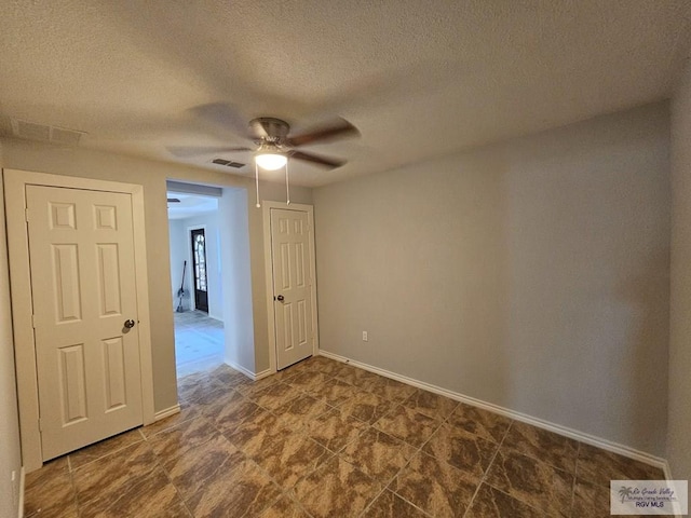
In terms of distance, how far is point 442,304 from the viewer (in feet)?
8.95

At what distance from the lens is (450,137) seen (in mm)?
2191

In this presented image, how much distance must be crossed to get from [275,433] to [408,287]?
1814mm

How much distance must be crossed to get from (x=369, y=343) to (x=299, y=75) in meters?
2.85

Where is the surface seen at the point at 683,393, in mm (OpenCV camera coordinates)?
(1727, 686, 1416)

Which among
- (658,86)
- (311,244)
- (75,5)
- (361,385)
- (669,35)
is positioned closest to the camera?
(75,5)

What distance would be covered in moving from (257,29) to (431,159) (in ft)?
6.63

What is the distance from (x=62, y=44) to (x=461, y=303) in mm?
2961

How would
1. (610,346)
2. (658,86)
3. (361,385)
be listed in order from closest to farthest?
1. (658,86)
2. (610,346)
3. (361,385)

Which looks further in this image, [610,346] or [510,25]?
[610,346]

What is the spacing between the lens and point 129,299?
2.37 meters

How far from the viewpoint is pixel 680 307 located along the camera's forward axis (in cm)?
148

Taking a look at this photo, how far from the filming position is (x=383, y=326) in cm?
322

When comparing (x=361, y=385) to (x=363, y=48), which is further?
(x=361, y=385)

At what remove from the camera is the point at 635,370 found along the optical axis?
184 cm

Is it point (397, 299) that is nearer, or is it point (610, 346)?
point (610, 346)

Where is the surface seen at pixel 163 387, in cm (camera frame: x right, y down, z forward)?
(-168, 119, 256)

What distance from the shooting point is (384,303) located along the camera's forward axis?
10.5 feet

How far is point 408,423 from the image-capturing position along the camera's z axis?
2346 millimetres

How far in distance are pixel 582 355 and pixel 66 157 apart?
4093 mm

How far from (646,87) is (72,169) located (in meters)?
3.80

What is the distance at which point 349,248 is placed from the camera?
3.50 metres

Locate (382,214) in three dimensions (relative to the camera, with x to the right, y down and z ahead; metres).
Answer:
(0.42, -0.51, 3.13)
